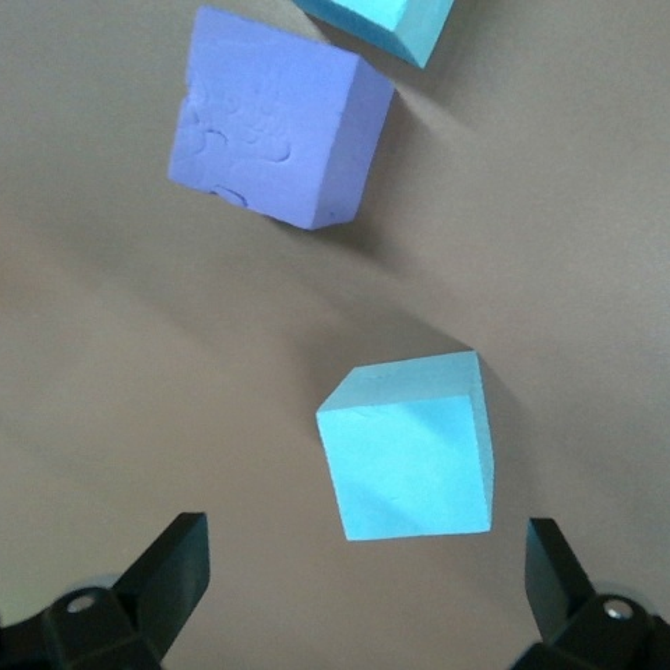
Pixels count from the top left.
How far is the purple cube from the end effector fingertips?
[a] 0.074 meters
[b] 0.145 meters
b
What's the straight-line gap from fingertip to the light blue block at pixel (x=405, y=433)?
[a] 0.052 meters
[b] 0.017 meters
[c] 0.036 meters
[d] 0.025 meters
a
